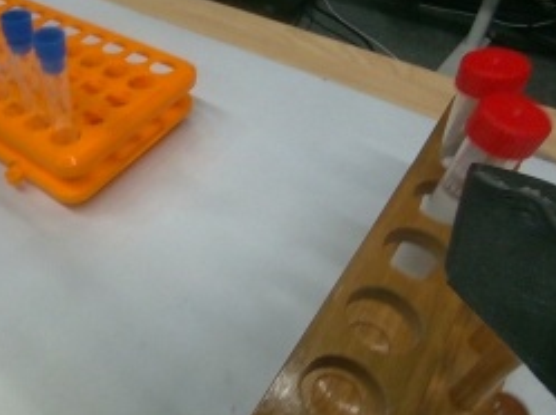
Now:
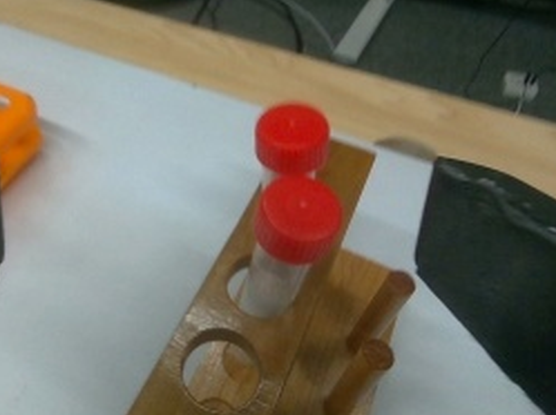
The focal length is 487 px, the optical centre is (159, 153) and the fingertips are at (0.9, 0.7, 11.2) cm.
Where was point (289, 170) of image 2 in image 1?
[496, 93]
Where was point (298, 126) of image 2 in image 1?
[500, 63]
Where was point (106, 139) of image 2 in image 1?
[246, 114]
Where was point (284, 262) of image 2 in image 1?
[496, 159]
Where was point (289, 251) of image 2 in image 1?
[507, 145]
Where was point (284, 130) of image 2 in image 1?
[489, 65]
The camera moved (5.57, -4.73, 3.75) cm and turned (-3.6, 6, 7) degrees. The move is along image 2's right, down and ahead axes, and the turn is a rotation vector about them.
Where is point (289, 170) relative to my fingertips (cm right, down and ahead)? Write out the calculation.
In image 1: (496, 93)
Lens distortion: small
With the camera's turn undone = (496, 93) rotated by (3.6, -6, -7) degrees = (418, 31)
Disparity in y = 31 − 170 = -139 px
Pixels from centre = 31 − 153 = -122 px
Depth = (focal length × move down − pixels from centre × move ahead) ÷ disparity = (487 × (-4.73) − (-122) × 3.75) ÷ (-139) = (-2303.51 − (-457.5)) ÷ (-139) = -1846.01 ÷ (-139) = 13.3 cm
Right of the camera = (x − centre x) × depth ÷ focal length = (289 − 159) × 13.3 ÷ 487 = 3.6 cm
Down from the camera = (y − centre y) × depth ÷ focal length = (170 − 153) × 13.3 ÷ 487 = 0.5 cm
Offset = (right, down, depth) − fingertips = (3.6, 0.5, 13.3) − (0.9, 0.7, 11.2) = (2.7, -0.2, 2.1) cm
If I closed now, would that point be between the fingertips? no
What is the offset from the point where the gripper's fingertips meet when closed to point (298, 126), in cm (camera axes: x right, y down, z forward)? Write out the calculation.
In image 1: (500, 63)
Lens distortion: small
With the camera's turn undone = (500, 63) rotated by (3.6, -6, -7) degrees = (419, 2)
Disparity in y = 2 − 126 = -124 px
Pixels from centre = 2 − 153 = -151 px
Depth = (focal length × move down − pixels from centre × move ahead) ÷ disparity = (487 × (-4.73) − (-151) × 3.75) ÷ (-124) = (-2303.51 − (-566.25)) ÷ (-124) = -1737.26 ÷ (-124) = 14.0 cm
Right of the camera = (x − centre x) × depth ÷ focal length = (298 − 159) × 14.0 ÷ 487 = 4.0 cm
Down from the camera = (y − centre y) × depth ÷ focal length = (126 − 153) × 14.0 ÷ 487 = -0.8 cm
Offset = (right, down, depth) − fingertips = (4.0, -0.8, 14.0) − (0.9, 0.7, 11.2) = (3.1, -1.5, 2.8) cm
If I closed now, would that point be between the fingertips? no
